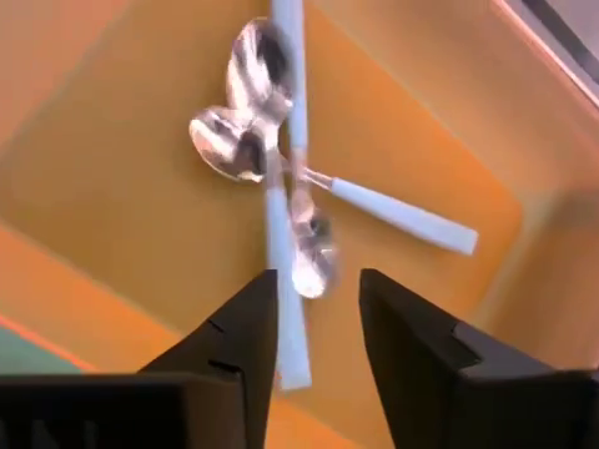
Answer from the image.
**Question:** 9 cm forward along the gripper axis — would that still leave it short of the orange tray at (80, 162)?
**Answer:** no

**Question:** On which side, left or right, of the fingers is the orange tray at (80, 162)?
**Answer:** left

